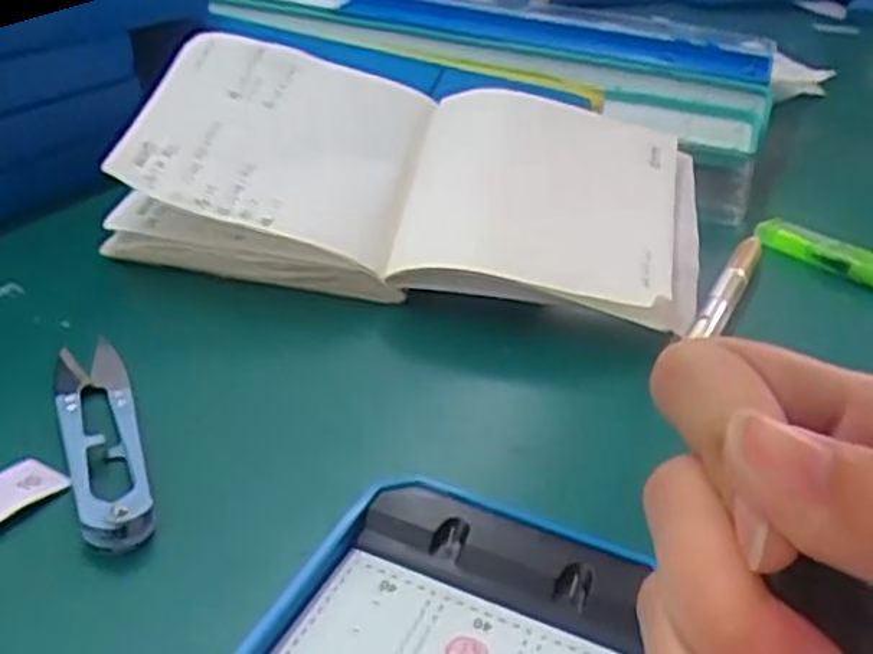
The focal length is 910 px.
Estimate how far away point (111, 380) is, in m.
0.274
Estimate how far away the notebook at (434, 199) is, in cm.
39.8
